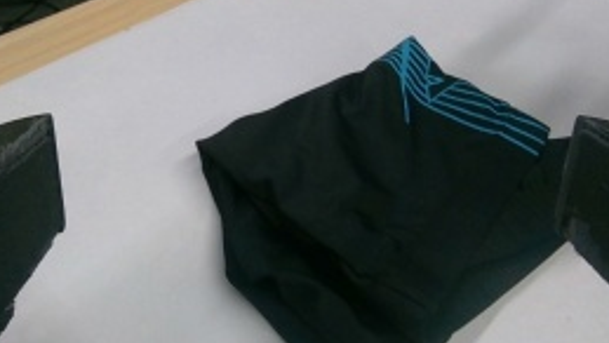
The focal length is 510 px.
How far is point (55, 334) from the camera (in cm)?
24.3
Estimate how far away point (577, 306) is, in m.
0.26
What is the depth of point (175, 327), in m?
0.25
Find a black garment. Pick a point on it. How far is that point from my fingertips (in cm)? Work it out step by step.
Where the fingertips would meet: pixel (307, 132), depth: about 11.4 cm
Black garment: pixel (382, 182), depth: about 29.9 cm
Ahead = object depth - fingertip depth = 29.9 - 11.4 = 18.5 cm
Right of the fingertips: about 6.0 cm
Down from the fingertips: about 4.1 cm
Distance = sqrt(ahead^2 + right^2 + down^2) = sqrt(18.5^2 + 6.0^2 + 4.1^2) = 19.9 cm
